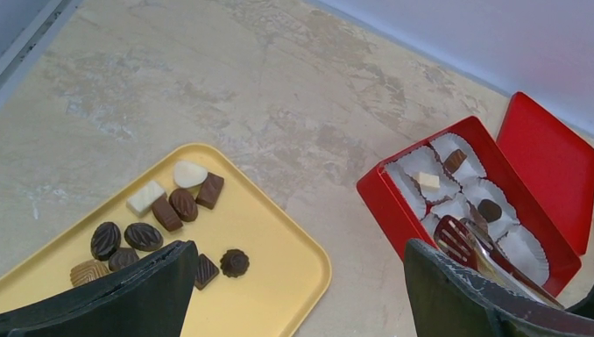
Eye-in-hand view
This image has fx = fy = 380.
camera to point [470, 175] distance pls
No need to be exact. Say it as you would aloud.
fifty-three centimetres
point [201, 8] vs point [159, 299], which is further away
point [201, 8]
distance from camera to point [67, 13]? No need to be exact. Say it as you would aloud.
forty-six centimetres
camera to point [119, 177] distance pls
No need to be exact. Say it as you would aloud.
thirty-nine centimetres
